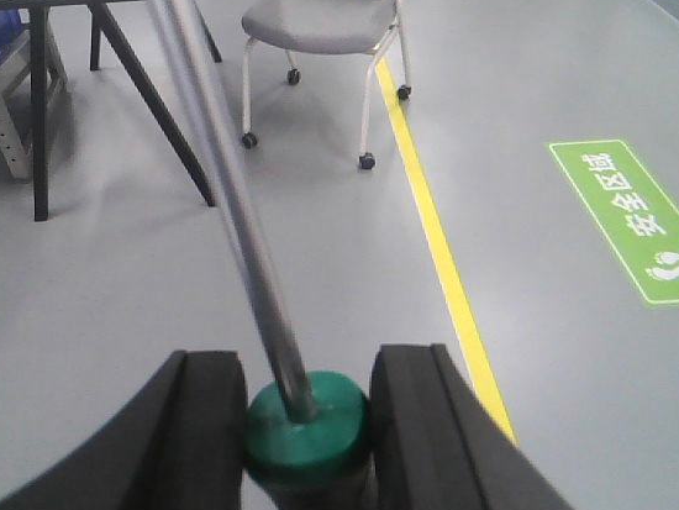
Looking at this photo, what's the depth of the point at [487, 31]?
(a) 5.07 m (b) 2.82 m

b

How far does the point at [569, 62] lie from the point of view of this shot?
(a) 1.32 m (b) 2.61 m (c) 5.14 m

b

Find the distance between the point at [209, 93] and the camera.
(a) 0.13 m (b) 0.08 m

b

Distance of the point at [437, 33] from the lens?
(a) 2.79 m (b) 1.59 m

a

Is the point at [594, 479] more remote from the camera than the point at [141, 124]?
(a) Yes (b) No

b

